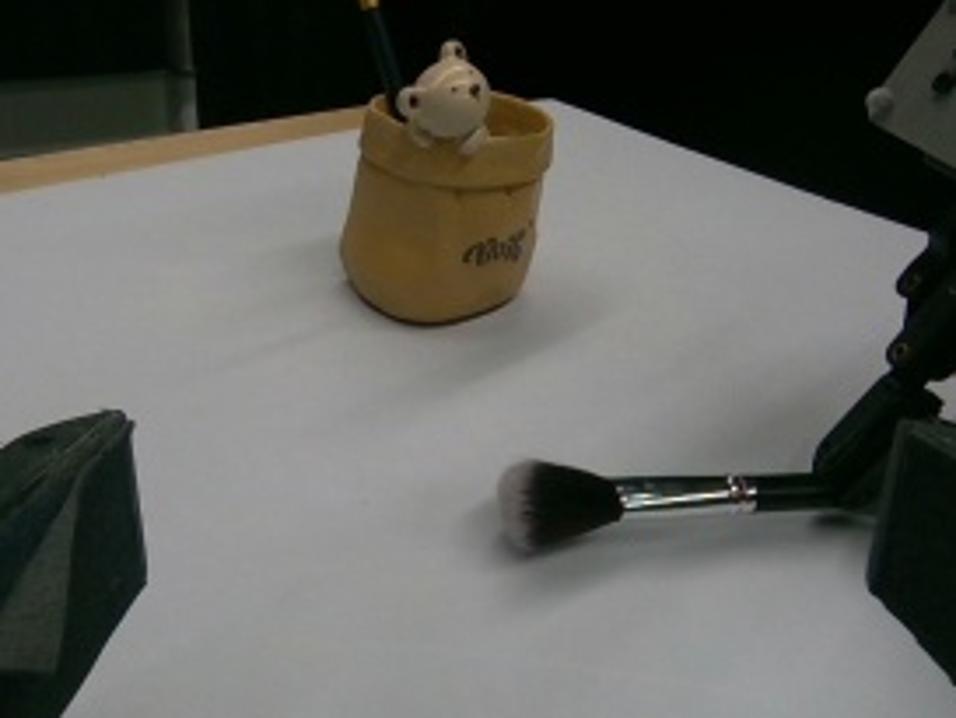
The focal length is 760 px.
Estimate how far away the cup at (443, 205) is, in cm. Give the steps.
Real size ≈ 7.4 cm
Edge pixels: (353, 189), (532, 222)
Apparent size = √((532 - 353)² + (222 - 189)²) = 182 px
Depth = focal length × real size / apparent size = 760 × 7.4 / 182 = 30.9 cm
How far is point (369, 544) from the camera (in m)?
0.219
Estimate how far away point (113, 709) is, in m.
0.169
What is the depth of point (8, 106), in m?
1.506
